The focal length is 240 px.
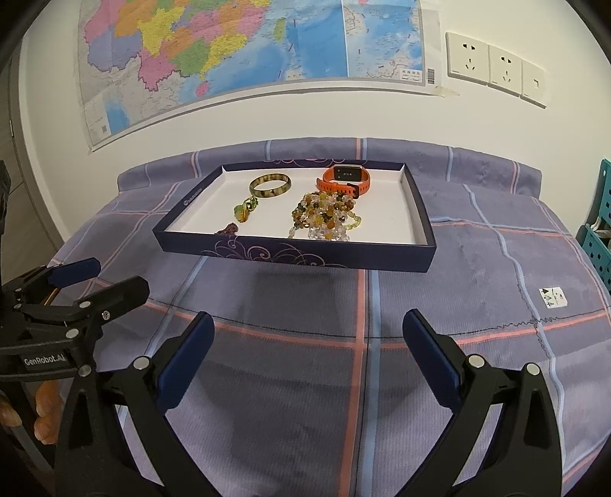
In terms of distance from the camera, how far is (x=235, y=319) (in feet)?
0.57

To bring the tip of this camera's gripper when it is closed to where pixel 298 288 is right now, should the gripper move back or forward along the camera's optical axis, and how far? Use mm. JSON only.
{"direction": "forward", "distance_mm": 65}

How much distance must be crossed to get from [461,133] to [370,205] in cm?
26.3

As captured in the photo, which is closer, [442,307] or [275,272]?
[442,307]

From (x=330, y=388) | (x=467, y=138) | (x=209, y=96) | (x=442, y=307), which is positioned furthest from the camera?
(x=209, y=96)

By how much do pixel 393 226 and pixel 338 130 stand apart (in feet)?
0.77

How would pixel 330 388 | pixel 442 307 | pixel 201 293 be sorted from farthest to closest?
pixel 201 293 → pixel 442 307 → pixel 330 388

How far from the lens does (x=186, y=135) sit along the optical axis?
1.399ft

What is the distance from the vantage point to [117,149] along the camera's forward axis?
46.4 centimetres

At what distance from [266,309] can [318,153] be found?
30.4 cm

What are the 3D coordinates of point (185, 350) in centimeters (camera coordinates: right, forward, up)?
(-4.9, 7.8, -4.1)

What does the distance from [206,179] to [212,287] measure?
207mm

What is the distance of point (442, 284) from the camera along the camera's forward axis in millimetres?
178

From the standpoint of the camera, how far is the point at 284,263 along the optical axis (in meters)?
0.22

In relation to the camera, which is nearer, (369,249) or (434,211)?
(369,249)

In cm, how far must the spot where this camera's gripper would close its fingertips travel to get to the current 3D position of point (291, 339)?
4.4

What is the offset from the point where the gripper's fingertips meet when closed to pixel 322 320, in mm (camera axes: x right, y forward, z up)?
(10, 40, -19)

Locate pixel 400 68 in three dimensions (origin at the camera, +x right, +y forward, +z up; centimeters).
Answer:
(15.4, 28.6, 29.6)

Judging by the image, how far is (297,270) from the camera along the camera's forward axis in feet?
0.69

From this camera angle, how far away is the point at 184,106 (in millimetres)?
381

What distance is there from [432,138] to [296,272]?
35.3 centimetres

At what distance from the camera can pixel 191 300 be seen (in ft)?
0.63

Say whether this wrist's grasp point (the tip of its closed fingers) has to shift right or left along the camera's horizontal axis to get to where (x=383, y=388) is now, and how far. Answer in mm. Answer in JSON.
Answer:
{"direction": "right", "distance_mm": 46}

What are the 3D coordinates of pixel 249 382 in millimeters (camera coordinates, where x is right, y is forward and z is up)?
(-39, 134, -91)

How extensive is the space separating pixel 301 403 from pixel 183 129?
1.752 ft

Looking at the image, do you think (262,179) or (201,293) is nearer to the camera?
(201,293)

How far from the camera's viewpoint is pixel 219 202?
321 mm
